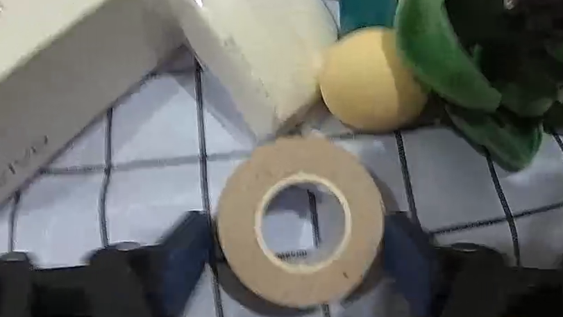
Input: how wide would u say the tape roll at (x=282, y=164) is
I need it in centimetres.
Output: 4.4 centimeters
